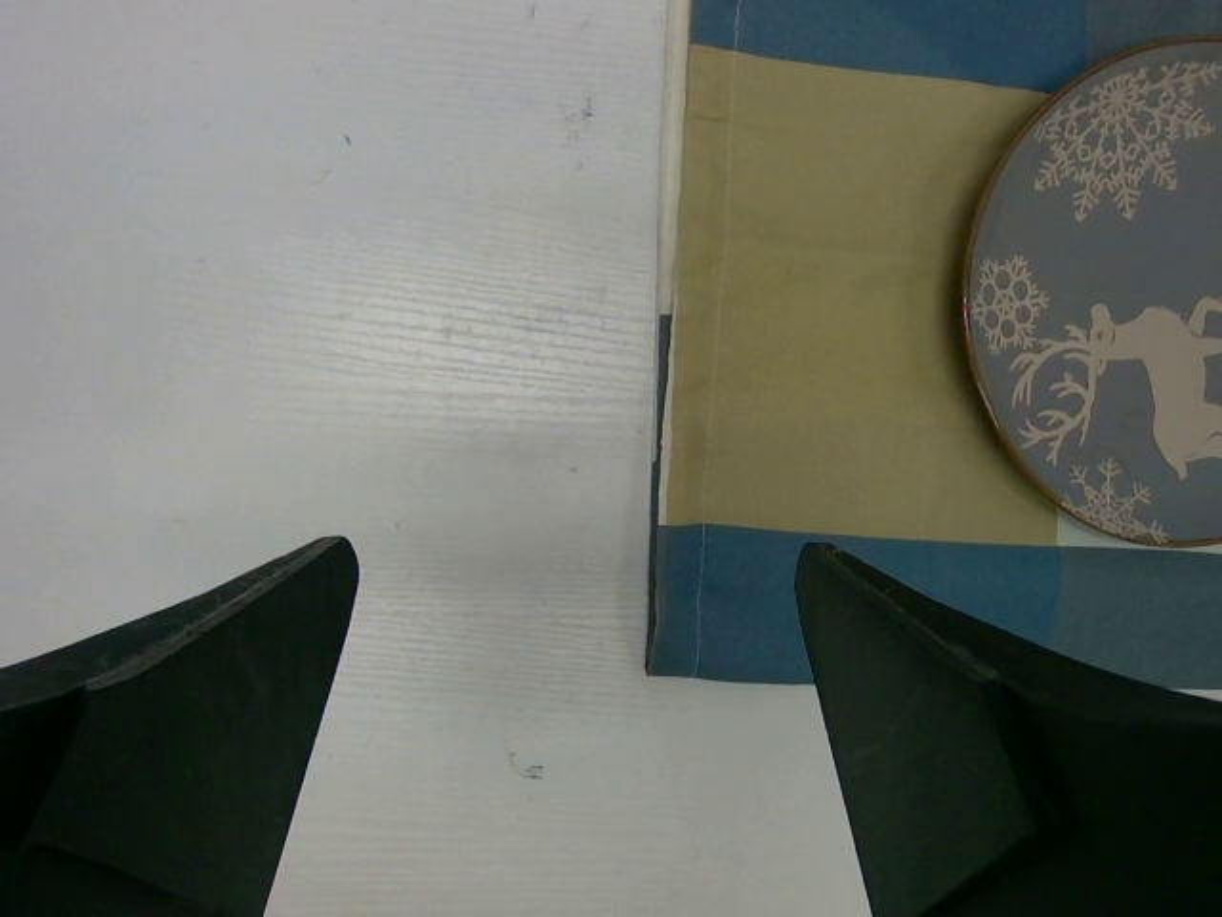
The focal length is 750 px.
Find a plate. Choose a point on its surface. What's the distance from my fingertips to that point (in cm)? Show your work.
Where the fingertips would meet: at (575, 555), depth ≈ 14.9 cm
Plate: at (1093, 272), depth ≈ 31.9 cm
Ahead = object depth - fingertip depth = 31.9 - 14.9 = 17.0 cm
Right of the fingertips ≈ 21.7 cm
Down from the fingertips ≈ -10.3 cm
Distance = √(ahead² + right² + down²) = √(17.0² + 21.7² + (-10.3)²) = 29.4 cm
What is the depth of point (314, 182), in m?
0.290
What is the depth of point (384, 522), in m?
0.302
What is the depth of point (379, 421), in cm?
29.9
